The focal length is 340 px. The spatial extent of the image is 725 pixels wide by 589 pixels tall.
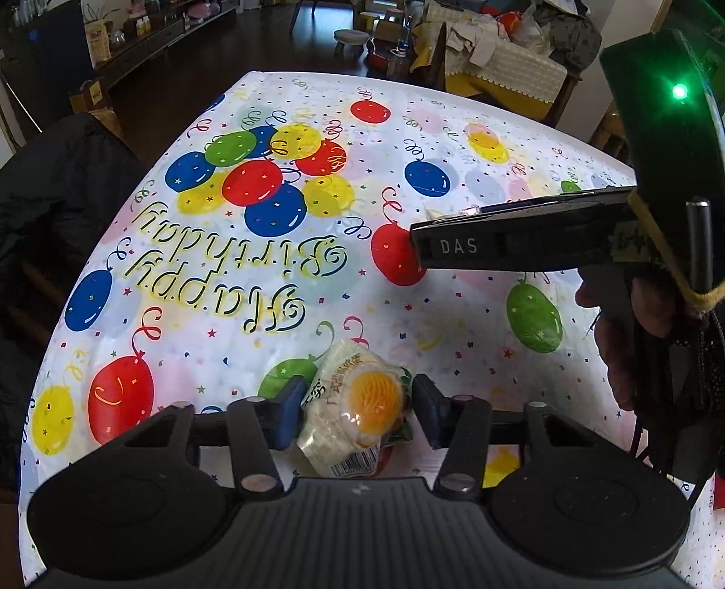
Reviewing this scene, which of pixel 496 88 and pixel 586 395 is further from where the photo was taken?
pixel 496 88

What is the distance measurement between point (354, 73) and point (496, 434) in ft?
7.827

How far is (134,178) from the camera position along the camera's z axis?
331mm

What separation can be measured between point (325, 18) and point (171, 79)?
195.7 centimetres

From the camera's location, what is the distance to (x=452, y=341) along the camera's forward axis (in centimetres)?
19.1

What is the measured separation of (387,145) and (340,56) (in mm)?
2415

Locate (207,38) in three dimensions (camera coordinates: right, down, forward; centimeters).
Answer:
(-135.9, -235.6, 211.7)

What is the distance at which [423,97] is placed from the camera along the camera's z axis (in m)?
0.340

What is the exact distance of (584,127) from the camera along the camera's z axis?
1.515 metres

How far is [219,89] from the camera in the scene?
5.244 feet

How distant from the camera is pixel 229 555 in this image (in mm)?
39

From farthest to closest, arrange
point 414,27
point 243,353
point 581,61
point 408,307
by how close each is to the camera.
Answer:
1. point 414,27
2. point 581,61
3. point 408,307
4. point 243,353

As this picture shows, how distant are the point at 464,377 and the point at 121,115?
2218 millimetres

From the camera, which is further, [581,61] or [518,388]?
[581,61]

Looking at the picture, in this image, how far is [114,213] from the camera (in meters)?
0.303

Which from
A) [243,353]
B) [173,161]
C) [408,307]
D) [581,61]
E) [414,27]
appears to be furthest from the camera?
[414,27]

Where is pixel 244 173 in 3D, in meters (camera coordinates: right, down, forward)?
(-0.088, -0.098, 0.236)

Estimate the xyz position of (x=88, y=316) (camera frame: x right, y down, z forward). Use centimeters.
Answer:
(-16.7, 0.9, 16.0)

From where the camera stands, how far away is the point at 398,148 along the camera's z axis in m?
0.277

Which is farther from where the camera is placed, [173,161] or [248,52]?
[248,52]

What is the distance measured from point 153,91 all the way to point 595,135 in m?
2.333

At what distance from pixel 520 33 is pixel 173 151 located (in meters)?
2.076

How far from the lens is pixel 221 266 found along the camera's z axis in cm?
19.3
